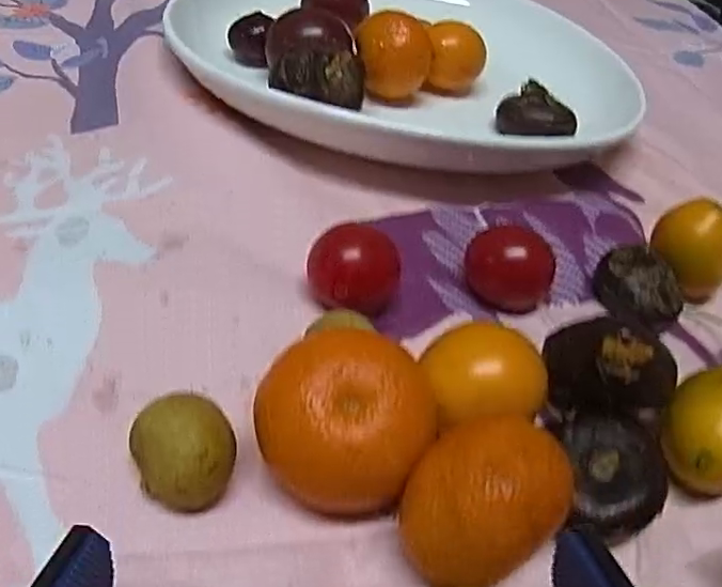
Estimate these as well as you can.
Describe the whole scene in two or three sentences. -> A table is covered with a patterned cloth showing a deer, a tree and leaves. Various small round fruits and vegetables, in orange, yellow, red, green and dark brown, are spread across it, and more sit on a dish at the back. The dark tips of a gripper show at the bottom edge.
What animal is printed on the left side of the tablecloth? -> A deer with antlers
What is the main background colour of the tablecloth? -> Pink
Give the range difference of the white oval plate at (x=596, y=99) relative to pixel (x=707, y=379). (in inches) Just the number. -> 6.5
When you look at this photo, can you tell me which of the two, pixel (x=1, y=83) or pixel (x=376, y=306), is positioned farther away from the camera that took it? -> pixel (x=1, y=83)
is pixel (x=569, y=126) further away than 15 inches from cam -> Nope.
Depth ordering question: pixel (x=50, y=48) in front of pixel (x=581, y=367) relative to the camera? -> Nope.
